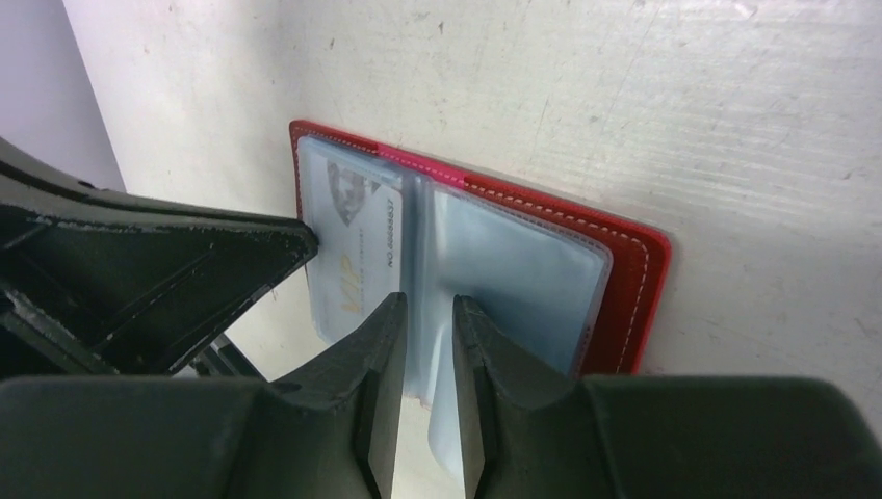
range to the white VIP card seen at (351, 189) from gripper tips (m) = 0.05
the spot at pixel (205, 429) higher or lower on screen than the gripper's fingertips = lower
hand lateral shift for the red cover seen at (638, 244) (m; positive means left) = -0.05
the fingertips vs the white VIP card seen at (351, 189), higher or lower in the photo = lower
